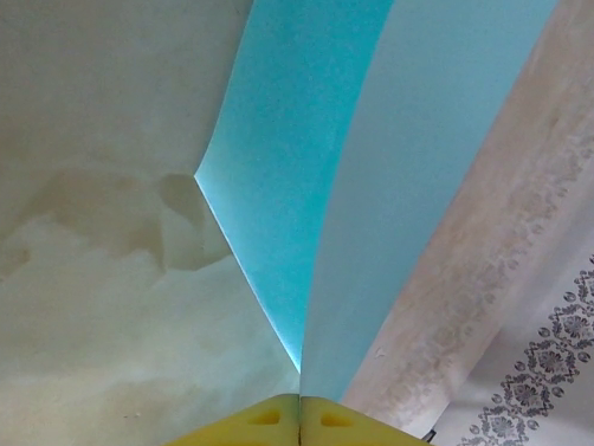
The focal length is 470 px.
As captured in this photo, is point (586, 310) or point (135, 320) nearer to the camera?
point (135, 320)

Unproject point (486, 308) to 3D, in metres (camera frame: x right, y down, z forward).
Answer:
(0.175, 0.079, 0.425)

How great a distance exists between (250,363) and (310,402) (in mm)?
55

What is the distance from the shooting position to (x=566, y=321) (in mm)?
620

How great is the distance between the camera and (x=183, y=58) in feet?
0.232

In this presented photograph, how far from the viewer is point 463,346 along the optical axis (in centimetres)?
44.0

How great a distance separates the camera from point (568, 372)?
0.612 metres

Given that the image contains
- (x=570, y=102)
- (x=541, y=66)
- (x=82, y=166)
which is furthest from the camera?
(x=570, y=102)

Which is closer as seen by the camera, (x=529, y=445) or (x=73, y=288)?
(x=73, y=288)

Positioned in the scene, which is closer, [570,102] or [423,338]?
[570,102]

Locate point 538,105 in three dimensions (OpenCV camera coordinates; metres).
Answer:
(0.110, -0.053, 0.214)

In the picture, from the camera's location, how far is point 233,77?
0.079 meters

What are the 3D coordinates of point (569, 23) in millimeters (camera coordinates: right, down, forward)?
(108, -79, 188)

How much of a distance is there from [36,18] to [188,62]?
2.2cm

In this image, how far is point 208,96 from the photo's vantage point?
0.078 m

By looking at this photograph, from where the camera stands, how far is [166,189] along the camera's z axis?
3.17 inches

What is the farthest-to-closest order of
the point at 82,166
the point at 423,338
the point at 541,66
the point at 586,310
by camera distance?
the point at 586,310 → the point at 423,338 → the point at 541,66 → the point at 82,166

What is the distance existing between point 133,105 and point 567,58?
0.685 feet

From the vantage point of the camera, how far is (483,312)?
424 millimetres

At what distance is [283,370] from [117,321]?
82 millimetres

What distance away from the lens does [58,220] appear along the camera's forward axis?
69 millimetres

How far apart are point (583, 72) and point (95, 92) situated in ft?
0.842

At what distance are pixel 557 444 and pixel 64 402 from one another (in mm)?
709
